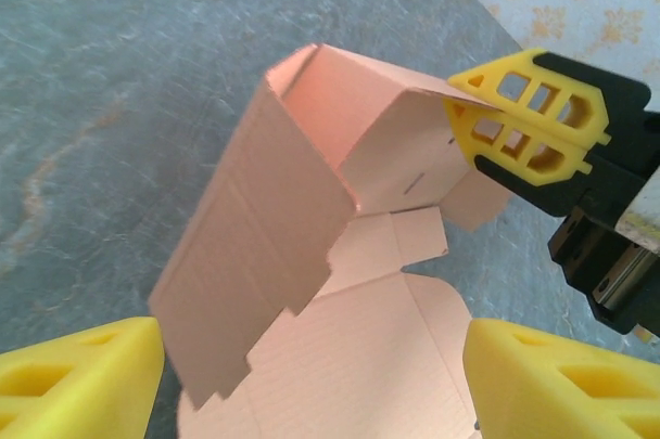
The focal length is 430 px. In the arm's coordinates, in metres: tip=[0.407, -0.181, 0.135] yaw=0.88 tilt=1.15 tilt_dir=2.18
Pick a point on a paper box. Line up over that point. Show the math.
Paper box: pixel (389, 336)
Spot straight below the gripper: (226, 379)
Offset right in the picture ~ 0.120 m
Offset up in the picture ~ 0.046 m
Picture right, in the arm's axes = (cos(yaw), sin(yaw)) = (cos(0.88), sin(0.88)) = (0.637, 0.771)
Picture up, in the arm's axes = (-sin(yaw), cos(yaw)) = (-0.771, 0.637)
Move = offset right * picture right + offset up * picture up = 0.120 * (0.637, 0.771) + 0.046 * (-0.771, 0.637) = (0.041, 0.122) m
Target = tip + move = (0.407, -0.181) + (0.041, 0.122) = (0.448, -0.059) m
Length of the move = sqrt(0.041**2 + 0.122**2) = 0.129 m
Lined up already (within 0.02 m)? 0.129 >= 0.02, so no
